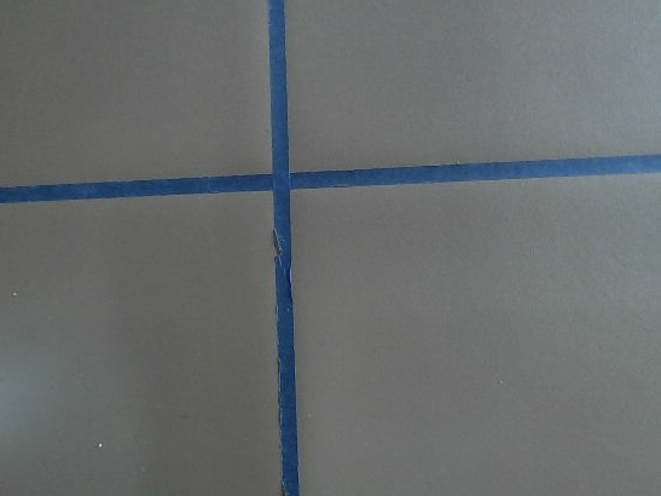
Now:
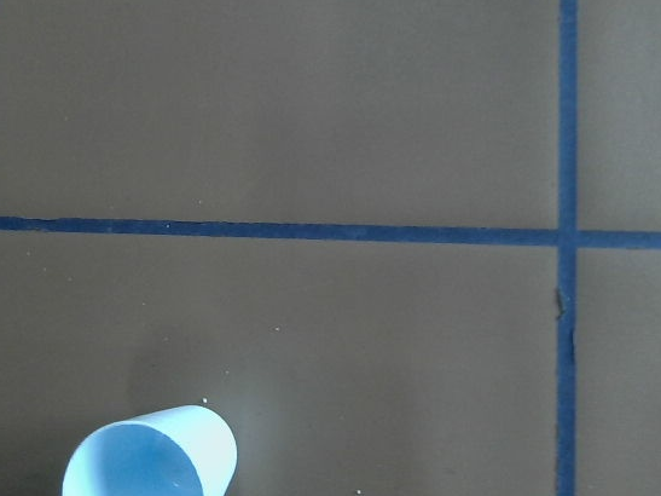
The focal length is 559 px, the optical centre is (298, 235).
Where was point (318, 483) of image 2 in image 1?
[61, 441]
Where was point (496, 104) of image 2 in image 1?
[210, 56]
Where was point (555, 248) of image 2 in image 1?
[270, 192]
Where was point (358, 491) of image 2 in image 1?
[99, 445]
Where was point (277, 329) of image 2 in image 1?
[14, 293]
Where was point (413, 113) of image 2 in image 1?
[134, 68]
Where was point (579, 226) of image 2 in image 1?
[291, 169]
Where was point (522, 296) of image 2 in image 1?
[243, 241]
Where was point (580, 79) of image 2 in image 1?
[286, 27]
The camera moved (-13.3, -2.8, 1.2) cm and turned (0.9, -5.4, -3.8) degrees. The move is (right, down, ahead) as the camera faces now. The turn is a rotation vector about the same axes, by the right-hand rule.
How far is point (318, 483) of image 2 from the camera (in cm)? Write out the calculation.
Same point in image 1: (61, 441)
Lens distortion: small
Corrected for the turn = (61, 441) rotated by (-0.9, 5.4, 3.8) degrees = (107, 430)
Disparity in x = 107 - 318 = -211 px
Pixels from centre = 107 - 298 = -191 px
Depth = (focal length · move right - pixels from centre · move ahead) / disparity = (559 · (-13.3) - (-191) · 1.2) / (-211) = (-7434.7 - (-229.2)) / (-211) = -7205.5 / (-211) = 34.1 cm
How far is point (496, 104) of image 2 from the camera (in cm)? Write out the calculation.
Same point in image 1: (210, 56)
Lens distortion: small
Corrected for the turn = (210, 56) rotated by (-0.9, 5.4, 3.8) degrees = (275, 64)
Disparity in x = 275 - 496 = -221 px
Pixels from centre = 275 - 298 = -23 px
Depth = (focal length · move right - pixels from centre · move ahead) / disparity = (559 · (-13.3) - (-23) · 1.2) / (-221) = (-7434.7 - (-27.6)) / (-221) = -7407.1 / (-221) = 33.5 cm
